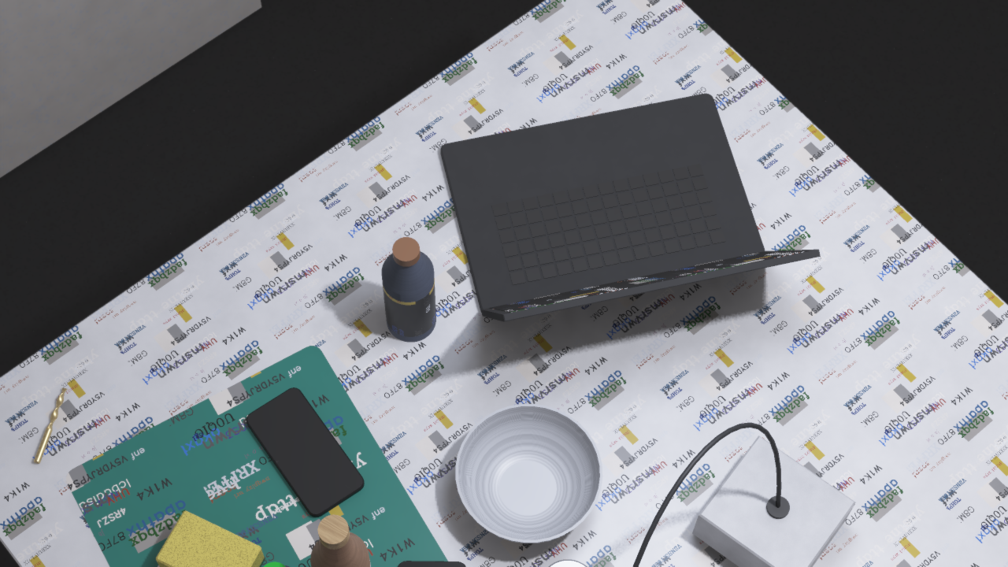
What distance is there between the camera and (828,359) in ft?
6.761

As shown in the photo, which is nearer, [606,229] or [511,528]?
[511,528]

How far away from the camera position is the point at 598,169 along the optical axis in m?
2.157

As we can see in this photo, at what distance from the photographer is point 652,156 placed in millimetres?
2167

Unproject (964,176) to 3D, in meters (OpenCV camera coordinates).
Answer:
(0.833, -0.195, 3.184)

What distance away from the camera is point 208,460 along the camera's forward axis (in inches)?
78.45

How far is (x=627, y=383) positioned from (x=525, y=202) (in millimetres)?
260

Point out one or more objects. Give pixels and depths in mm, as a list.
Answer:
- laptop (603,209): 2133 mm
- bowl (528,473): 1987 mm

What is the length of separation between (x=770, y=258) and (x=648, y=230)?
251 mm

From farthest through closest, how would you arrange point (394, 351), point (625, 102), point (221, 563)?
point (625, 102) → point (394, 351) → point (221, 563)

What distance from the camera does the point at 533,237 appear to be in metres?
2.114

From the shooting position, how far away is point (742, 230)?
6.963 feet

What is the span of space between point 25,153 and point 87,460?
129.2 centimetres

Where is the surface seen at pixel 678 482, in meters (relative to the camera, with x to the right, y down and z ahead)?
(0.166, 0.189, 1.671)

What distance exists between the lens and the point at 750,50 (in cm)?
329.9

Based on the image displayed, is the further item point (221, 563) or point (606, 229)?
point (606, 229)

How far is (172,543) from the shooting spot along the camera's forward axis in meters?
1.906

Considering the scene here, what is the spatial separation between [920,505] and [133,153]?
67.82 inches
